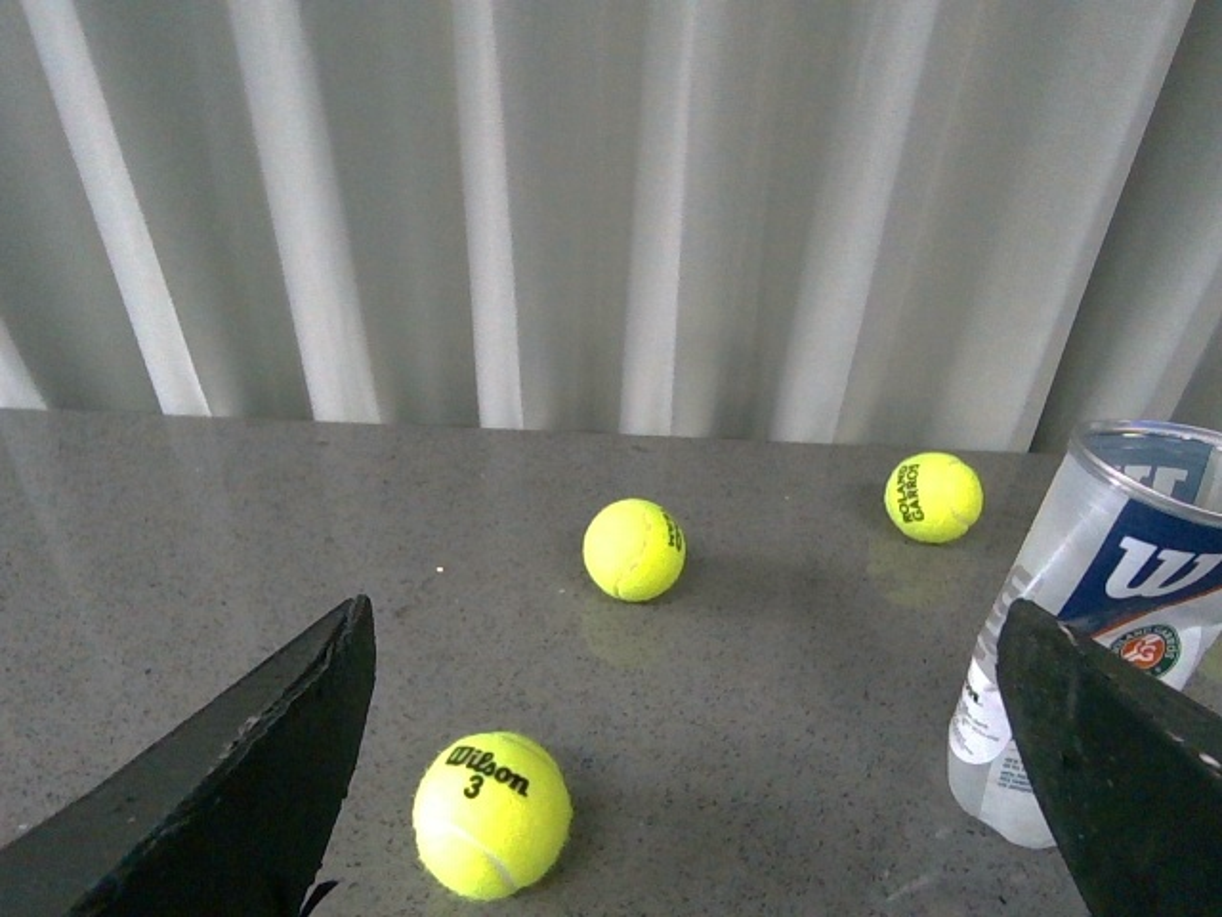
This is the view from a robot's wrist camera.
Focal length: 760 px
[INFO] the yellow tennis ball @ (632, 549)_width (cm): 6.5
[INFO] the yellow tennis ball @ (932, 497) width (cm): 6.7
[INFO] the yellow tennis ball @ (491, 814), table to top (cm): 6.3
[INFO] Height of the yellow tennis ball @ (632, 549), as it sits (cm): 6.3
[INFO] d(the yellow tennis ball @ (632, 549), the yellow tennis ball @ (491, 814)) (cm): 20.3
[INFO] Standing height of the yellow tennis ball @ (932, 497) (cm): 6.3
